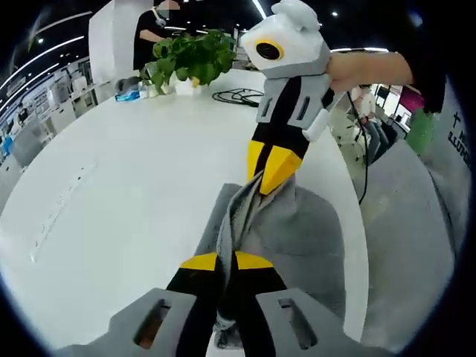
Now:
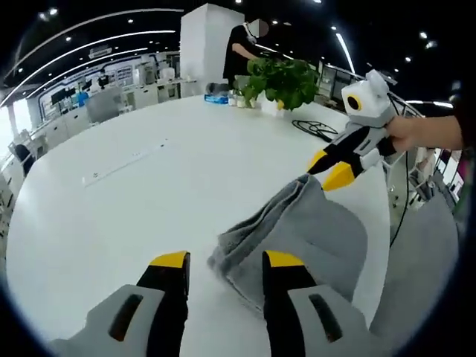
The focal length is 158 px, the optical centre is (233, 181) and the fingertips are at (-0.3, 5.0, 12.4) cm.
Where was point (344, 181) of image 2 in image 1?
[289, 169]
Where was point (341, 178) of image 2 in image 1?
[284, 168]
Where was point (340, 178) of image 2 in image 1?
[283, 169]
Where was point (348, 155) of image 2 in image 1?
[282, 132]
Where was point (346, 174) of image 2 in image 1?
[289, 161]
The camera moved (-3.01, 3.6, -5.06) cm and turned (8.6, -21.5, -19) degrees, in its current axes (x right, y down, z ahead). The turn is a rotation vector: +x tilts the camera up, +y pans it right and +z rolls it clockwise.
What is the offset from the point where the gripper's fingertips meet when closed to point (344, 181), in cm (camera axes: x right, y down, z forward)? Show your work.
In image 1: (289, 169)
Lens distortion: large, but it mostly cancels out here
Without the rotation = (289, 169) rotated by (-8.6, 21.5, 19) degrees = (367, 228)
Parallax in y = 228 - 181 = 47 px
Pixels from centre = 228 - 181 = 47 px
Depth = (focal length * move down - pixels from centre * move ahead) / parallax = (158 * 3.6 - 47 * (-5.06)) / 47 = (568.8 - (-237.82)) / 47 = 806.62 / 47 = 17.2 cm
Right of the camera ~ 14.9 cm
Down from the camera ~ -0.1 cm
From the fingertips = (right, down, depth) - fingertips = (14.9, -0.1, 17.2) - (-0.3, 5.0, 12.4) = (15.2, -5.1, 4.8) cm
Would closing now pinch that exact spot? no
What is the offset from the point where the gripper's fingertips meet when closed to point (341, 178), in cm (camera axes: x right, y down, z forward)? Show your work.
In image 1: (284, 168)
Lens distortion: large, but it mostly cancels out here
Without the rotation = (284, 168) rotated by (-8.6, 21.5, 19) degrees = (360, 224)
Parallax in y = 224 - 178 = 46 px
Pixels from centre = 224 - 181 = 43 px
Depth = (focal length * move down - pixels from centre * move ahead) / parallax = (158 * 3.6 - 43 * (-5.06)) / 46 = (568.8 - (-217.58)) / 46 = 786.38 / 46 = 17.1 cm
Right of the camera ~ 14.2 cm
Down from the camera ~ -0.5 cm
From the fingertips = (right, down, depth) - fingertips = (14.2, -0.5, 17.1) - (-0.3, 5.0, 12.4) = (14.5, -5.5, 4.7) cm
Would closing now pinch that exact spot? no
